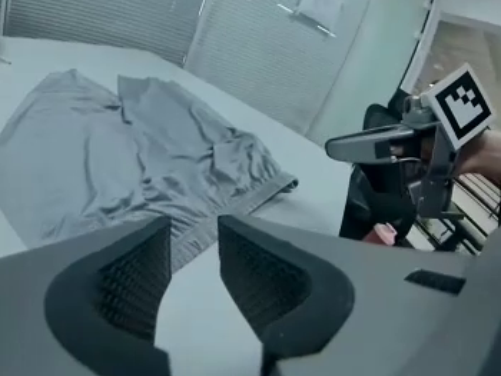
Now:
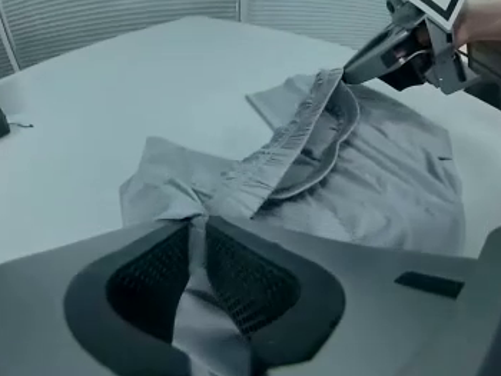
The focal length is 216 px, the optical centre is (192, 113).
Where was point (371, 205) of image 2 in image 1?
[152, 130]
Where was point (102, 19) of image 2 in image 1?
[83, 23]
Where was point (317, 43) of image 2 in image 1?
[215, 87]
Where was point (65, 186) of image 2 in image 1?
[20, 80]
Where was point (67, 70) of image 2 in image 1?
[44, 42]
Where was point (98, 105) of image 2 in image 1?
[53, 62]
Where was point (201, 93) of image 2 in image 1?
[111, 77]
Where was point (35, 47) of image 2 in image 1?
[24, 22]
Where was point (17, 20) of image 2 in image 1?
out of view
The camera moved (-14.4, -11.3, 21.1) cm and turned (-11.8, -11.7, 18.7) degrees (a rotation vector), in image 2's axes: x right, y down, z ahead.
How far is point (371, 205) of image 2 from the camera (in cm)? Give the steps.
Match in image 1: (152, 130)
Lens distortion: too large to triangulate
Depth by eye ≈ 14.4 cm
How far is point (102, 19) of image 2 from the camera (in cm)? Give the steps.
Match in image 1: (83, 23)
Lens distortion: too large to triangulate
Depth by eye ≈ 82.6 cm
